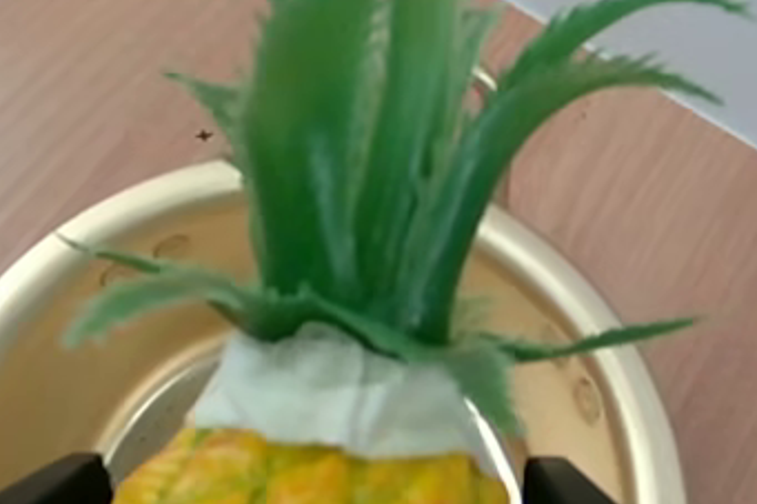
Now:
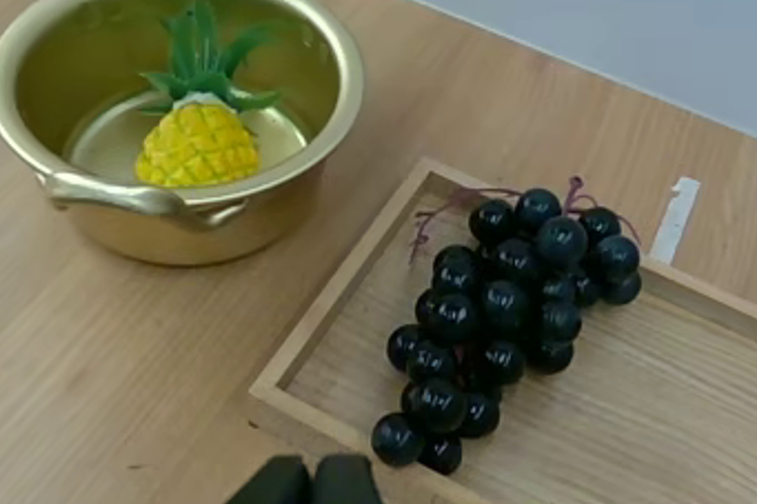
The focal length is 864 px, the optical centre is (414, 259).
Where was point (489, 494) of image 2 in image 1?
out of view
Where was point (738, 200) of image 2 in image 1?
out of view
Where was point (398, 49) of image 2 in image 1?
[676, 240]
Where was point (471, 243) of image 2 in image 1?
out of view
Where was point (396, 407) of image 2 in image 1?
out of view
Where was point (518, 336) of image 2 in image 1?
out of view
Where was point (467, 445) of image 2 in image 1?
out of view
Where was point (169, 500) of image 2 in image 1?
out of view
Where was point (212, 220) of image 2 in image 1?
out of view
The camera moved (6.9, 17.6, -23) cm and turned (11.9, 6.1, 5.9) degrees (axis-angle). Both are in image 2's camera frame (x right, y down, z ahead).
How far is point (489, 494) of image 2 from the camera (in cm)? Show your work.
Same point in image 1: out of view, so can't triangulate
Estimated depth ≈ 34.5 cm
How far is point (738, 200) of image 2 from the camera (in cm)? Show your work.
Same point in image 1: out of view, so can't triangulate
Estimated depth ≈ 47.9 cm
